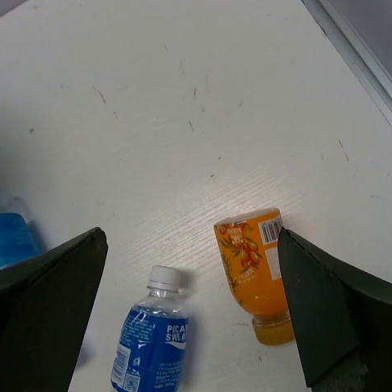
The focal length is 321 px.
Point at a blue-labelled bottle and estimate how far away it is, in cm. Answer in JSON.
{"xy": [152, 344], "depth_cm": 28.0}
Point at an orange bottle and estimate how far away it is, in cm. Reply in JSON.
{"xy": [253, 264], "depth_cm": 26.6}
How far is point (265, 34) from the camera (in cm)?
38.5
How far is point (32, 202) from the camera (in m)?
0.41
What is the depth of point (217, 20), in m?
0.41
